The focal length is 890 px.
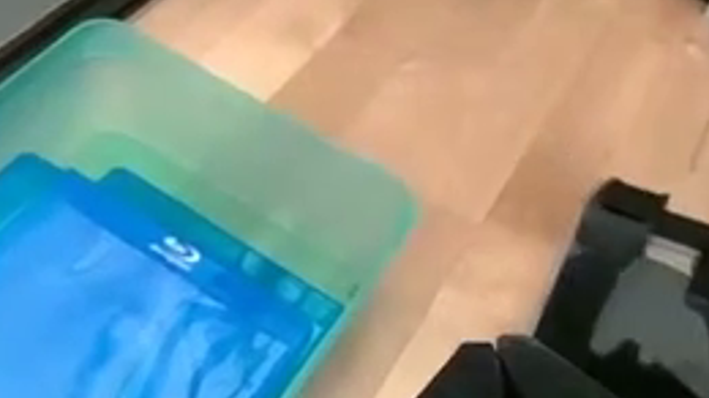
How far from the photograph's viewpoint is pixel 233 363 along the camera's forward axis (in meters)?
0.396

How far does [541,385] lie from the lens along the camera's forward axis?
0.293 ft

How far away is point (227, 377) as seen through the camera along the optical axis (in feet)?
1.285

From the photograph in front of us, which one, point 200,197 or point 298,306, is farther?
point 200,197

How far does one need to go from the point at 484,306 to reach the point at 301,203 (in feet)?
0.375

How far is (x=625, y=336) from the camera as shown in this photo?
1.472ft

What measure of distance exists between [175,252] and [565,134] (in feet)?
0.896

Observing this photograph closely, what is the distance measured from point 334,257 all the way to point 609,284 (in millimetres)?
143

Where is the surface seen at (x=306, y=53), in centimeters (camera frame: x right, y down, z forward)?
(-3.0, -9.2, 56.8)

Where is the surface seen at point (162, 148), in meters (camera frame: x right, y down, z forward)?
(-0.105, -0.027, 0.491)

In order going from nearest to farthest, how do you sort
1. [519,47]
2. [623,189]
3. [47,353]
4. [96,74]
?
1. [47,353]
2. [623,189]
3. [96,74]
4. [519,47]

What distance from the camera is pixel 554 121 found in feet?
1.893

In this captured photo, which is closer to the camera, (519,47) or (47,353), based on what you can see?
(47,353)

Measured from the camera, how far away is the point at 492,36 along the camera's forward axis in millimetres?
620

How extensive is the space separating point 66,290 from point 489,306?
8.45 inches

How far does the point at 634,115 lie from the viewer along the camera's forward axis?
598mm

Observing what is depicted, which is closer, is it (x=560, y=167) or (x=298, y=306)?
(x=298, y=306)

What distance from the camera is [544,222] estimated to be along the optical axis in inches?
20.38

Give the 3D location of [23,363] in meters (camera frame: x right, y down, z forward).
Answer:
(-0.141, 0.071, 0.380)

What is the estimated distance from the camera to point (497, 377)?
92 millimetres

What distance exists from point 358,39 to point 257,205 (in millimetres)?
162

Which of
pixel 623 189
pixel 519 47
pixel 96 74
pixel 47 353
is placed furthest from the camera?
pixel 519 47

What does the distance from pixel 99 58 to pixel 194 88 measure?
0.188ft
